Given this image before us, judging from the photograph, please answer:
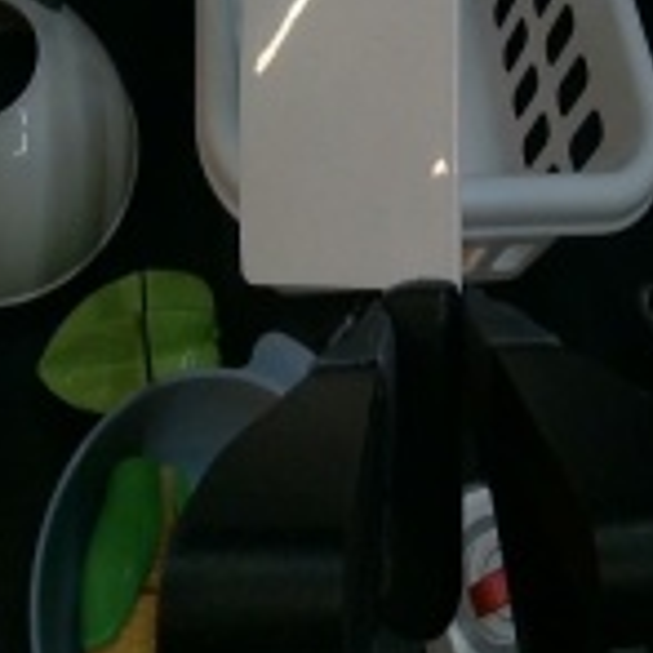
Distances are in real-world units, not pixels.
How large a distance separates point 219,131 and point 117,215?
0.111 metres

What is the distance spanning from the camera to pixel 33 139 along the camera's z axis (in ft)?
1.035

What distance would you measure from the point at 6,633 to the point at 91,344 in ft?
0.311

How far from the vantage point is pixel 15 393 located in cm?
34.3

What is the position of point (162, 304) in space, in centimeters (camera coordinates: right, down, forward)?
(-7.5, -0.8, 33.0)

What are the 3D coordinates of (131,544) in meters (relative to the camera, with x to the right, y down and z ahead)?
(-0.076, 0.063, 0.288)

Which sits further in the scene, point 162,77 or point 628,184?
point 162,77

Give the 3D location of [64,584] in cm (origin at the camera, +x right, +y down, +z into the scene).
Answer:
(-9.9, 7.3, 28.4)

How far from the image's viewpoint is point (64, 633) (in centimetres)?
28.0

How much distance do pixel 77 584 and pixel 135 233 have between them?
14.1 cm

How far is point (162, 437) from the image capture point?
0.311 metres

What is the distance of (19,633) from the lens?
313 mm

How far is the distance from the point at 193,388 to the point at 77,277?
98 mm

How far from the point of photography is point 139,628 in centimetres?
27.8

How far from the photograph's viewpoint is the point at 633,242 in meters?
0.417

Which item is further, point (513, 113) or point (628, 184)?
point (513, 113)

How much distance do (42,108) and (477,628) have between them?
25.7 centimetres

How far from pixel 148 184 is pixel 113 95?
1.88 inches

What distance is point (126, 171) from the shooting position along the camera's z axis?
357 millimetres

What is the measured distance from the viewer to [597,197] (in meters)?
0.288
